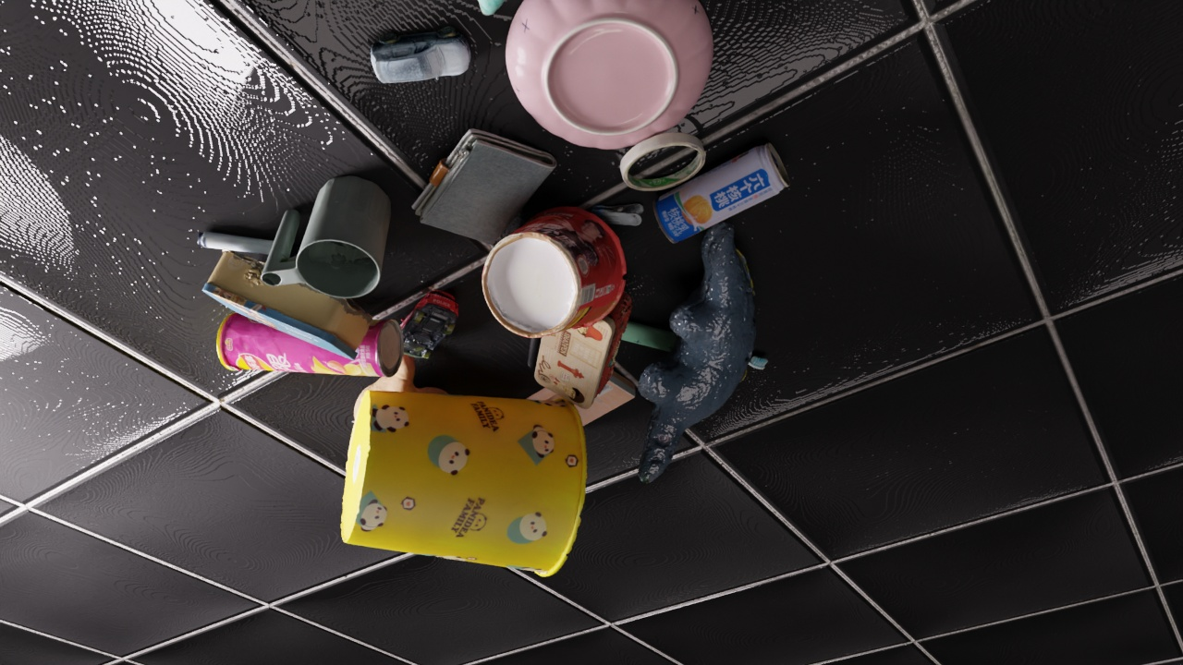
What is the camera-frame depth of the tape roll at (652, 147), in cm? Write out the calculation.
Edge pixels: (622, 179), (702, 144)
True size parallel to the image plane ≈ 8.9 cm
Apparent size = √((702 − 622)² + (179 − 144)²) = 87 px
Focal length ≈ 850 px
Depth = focal length × true size / apparent size = 850 × 8.9 / 87 = 87.0 cm
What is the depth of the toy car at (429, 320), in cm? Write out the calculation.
Edge pixels: (454, 297), (403, 352)
True size parallel to the image plane ≈ 9.2 cm
Apparent size = √((454 − 403)² + (352 − 297)²) = 75 px
Depth = focal length × true size / apparent size = 850 × 9.2 / 75 = 104.3 cm
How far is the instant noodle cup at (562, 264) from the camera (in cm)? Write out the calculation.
Edge pixels: (482, 272), (626, 272)
True size parallel to the image plane ≈ 15.1 cm
Apparent size = 626 − 482 = 144 px
Depth = focal length × true size / apparent size = 850 × 15.1 / 144 = 89.1 cm
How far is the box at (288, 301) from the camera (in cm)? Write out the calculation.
Edge pixels: (212, 270), (362, 340)
True size parallel to the image plane ≈ 18.3 cm
Apparent size = √((362 − 212)² + (340 − 270)²) = 166 px
Depth = focal length × true size / apparent size = 850 × 18.3 / 166 = 93.7 cm
